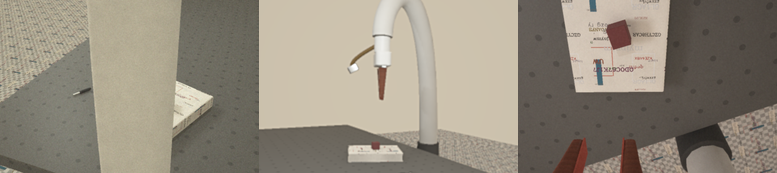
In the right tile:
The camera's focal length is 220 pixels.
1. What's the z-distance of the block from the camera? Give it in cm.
The depth at the block is 24.3 centimeters.
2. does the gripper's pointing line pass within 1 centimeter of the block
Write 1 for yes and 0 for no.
0
